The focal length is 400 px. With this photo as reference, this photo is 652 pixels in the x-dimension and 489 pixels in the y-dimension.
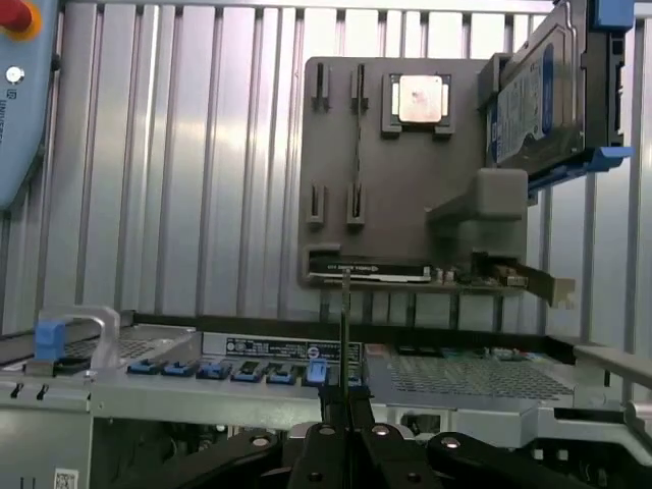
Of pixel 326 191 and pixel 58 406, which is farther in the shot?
pixel 326 191

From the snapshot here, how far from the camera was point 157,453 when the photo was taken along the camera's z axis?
0.294m

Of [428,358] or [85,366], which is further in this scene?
[428,358]

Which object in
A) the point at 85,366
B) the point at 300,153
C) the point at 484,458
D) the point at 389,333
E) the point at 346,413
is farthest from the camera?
the point at 300,153

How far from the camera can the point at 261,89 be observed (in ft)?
1.260

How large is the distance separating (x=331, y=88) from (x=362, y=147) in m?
0.063

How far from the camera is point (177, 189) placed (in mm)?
383

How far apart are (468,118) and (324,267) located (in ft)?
0.654

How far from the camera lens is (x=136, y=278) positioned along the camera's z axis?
14.99 inches

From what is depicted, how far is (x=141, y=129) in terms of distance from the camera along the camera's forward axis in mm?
387

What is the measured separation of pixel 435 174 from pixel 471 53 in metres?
0.124

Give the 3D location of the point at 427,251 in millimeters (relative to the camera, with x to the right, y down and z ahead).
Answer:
(93, 2, 364)

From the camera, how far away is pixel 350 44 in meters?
0.381

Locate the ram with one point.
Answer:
(346, 326)

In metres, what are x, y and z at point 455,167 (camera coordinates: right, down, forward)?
(0.119, -0.075, 0.366)

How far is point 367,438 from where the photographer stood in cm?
10.5

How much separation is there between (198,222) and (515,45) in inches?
13.55

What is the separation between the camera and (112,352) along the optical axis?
24.5cm
